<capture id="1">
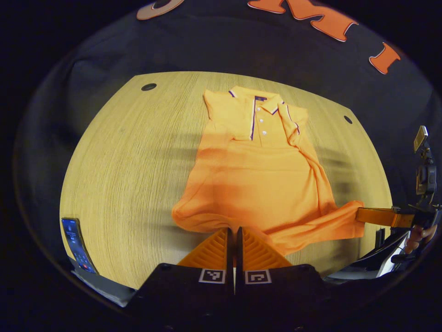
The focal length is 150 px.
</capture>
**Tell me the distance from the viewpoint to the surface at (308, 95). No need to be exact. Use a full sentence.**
The surface at (308, 95) lies at roughly 49 cm from the camera.

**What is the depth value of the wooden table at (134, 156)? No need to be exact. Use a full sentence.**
Along the camera's viewing axis, the wooden table at (134, 156) is 29 cm out.

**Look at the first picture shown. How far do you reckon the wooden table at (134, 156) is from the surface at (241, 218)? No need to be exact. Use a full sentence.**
Between the wooden table at (134, 156) and the surface at (241, 218), the distance is 26 cm.

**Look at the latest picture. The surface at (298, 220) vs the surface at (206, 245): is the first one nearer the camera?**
No.

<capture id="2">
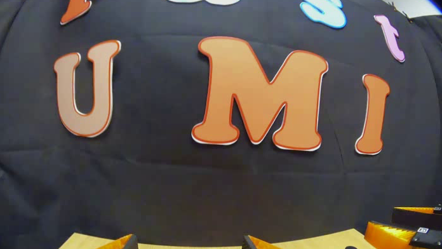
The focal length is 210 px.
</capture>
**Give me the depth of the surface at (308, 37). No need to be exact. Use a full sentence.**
From the lens, the surface at (308, 37) is about 45 cm away.

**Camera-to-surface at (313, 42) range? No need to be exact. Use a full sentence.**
In this image, the depth of the surface at (313, 42) is roughly 45 cm.

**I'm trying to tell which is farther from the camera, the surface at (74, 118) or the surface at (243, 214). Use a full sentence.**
When the surface at (74, 118) and the surface at (243, 214) are compared by camera distance, the farther is the surface at (243, 214).

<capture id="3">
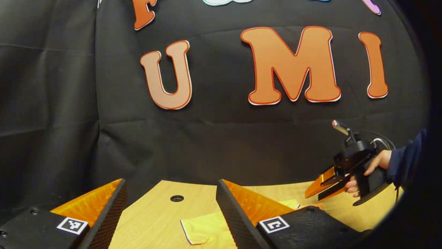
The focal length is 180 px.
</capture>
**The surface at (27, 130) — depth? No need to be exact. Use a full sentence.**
The z-distance from the camera to the surface at (27, 130) is 35 cm.

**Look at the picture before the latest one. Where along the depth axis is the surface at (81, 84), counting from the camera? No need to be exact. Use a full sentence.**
The surface at (81, 84) lies at roughly 41 cm from the camera.

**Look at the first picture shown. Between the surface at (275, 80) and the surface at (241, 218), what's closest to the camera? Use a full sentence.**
Of the surface at (275, 80) and the surface at (241, 218), nearest the camera position is the surface at (241, 218).

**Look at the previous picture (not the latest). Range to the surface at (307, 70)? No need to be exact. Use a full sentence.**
From the lens, the surface at (307, 70) is about 46 cm away.

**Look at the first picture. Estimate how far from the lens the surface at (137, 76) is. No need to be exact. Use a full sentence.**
From where the picture was taken, the surface at (137, 76) is about 48 cm away.

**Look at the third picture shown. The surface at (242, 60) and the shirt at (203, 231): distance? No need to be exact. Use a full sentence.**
The shirt at (203, 231) lies at a distance from the surface at (242, 60) of about 63 cm.

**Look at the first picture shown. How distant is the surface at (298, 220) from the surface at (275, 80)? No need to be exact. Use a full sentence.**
The segment joining the surface at (275, 80) and the surface at (298, 220) has a length of 61 cm.

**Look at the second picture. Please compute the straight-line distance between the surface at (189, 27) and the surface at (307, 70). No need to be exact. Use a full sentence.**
The segment joining the surface at (189, 27) and the surface at (307, 70) has a length of 30 cm.

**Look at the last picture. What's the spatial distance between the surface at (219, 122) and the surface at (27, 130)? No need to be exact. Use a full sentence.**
Measured in 3D, the distance from the surface at (219, 122) to the surface at (27, 130) is 81 cm.

